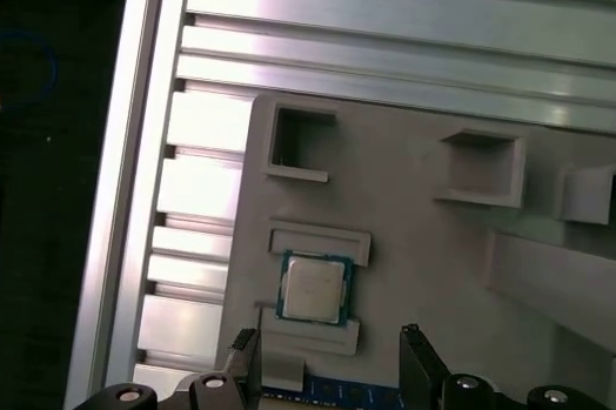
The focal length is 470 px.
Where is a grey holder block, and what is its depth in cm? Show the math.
Position in the image: (313, 239)
Edge pixels: (270, 235), (369, 250)
Span in the image = sqrt((369 - 270)^2 + (250 - 235)^2) = 100 px
Actual span: about 5.4 cm
Depth = focal length * actual span / span in the image = 470 * 5.4 / 100 = 25.4 cm
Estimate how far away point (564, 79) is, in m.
0.272
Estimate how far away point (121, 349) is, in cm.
26.9
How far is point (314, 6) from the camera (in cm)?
27.7
